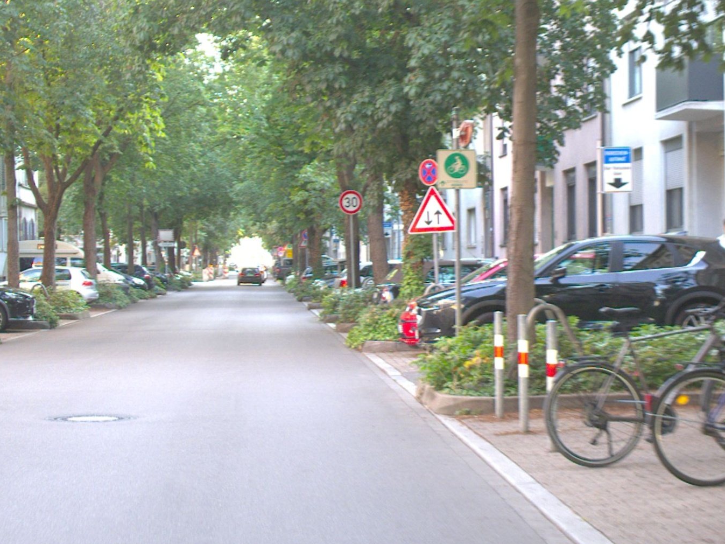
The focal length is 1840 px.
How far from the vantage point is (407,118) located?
95.5 feet

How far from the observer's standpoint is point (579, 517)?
10.6 meters

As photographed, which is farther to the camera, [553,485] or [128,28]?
[128,28]

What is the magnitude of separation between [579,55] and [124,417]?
743 inches

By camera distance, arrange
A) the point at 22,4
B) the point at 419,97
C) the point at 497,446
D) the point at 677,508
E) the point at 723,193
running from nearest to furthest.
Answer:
1. the point at 677,508
2. the point at 497,446
3. the point at 419,97
4. the point at 22,4
5. the point at 723,193

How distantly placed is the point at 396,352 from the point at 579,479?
53.0 ft

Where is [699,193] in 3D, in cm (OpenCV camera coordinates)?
(649, -150, 3559)

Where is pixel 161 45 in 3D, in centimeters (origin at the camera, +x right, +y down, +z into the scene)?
(-344, -385, 3155)

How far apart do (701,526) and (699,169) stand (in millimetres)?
26108

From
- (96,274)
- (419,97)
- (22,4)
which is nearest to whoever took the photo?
(419,97)

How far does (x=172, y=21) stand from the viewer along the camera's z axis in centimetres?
3055

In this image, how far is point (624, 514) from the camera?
420 inches

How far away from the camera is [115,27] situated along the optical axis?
3266 centimetres

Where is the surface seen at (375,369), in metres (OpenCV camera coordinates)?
(0.18, 1.27, 24.13)

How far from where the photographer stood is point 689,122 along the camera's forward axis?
36697 mm

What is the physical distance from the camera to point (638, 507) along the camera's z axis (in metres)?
10.9

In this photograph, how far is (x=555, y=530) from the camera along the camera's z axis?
33.5 ft

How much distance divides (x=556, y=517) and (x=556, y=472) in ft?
6.47

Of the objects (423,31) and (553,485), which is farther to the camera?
(423,31)

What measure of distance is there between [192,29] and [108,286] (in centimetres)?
3295

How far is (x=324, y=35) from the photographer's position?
3057cm

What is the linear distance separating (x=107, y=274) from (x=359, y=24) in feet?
112

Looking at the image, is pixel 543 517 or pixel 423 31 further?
pixel 423 31
